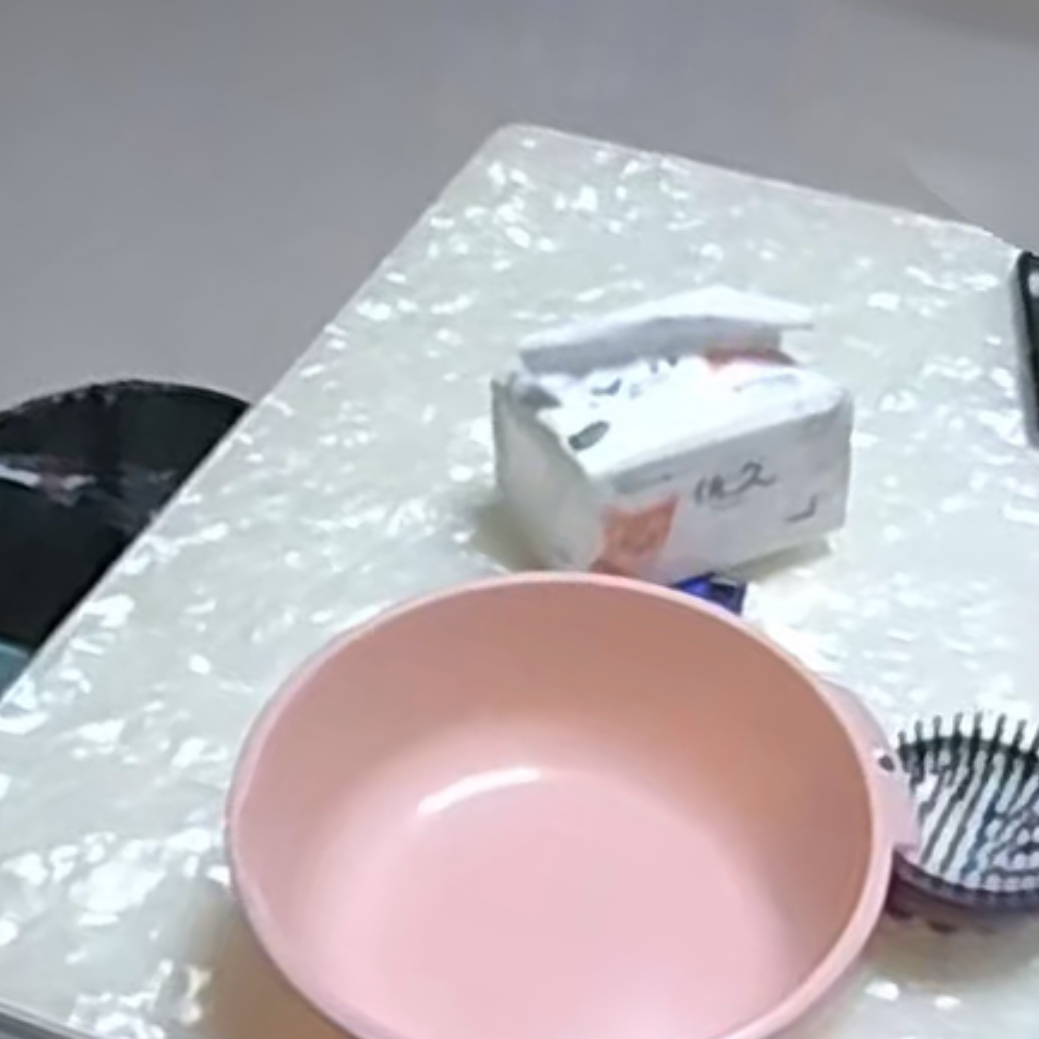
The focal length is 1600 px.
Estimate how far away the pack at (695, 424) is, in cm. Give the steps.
Endpoints: (492, 440), (853, 440)
Physical size ≈ 15.4 cm
Apparent size = 853 - 492 = 361 px
Distance = focal length × physical size / apparent size = 1600 × 15.4 / 361 = 68.3 cm
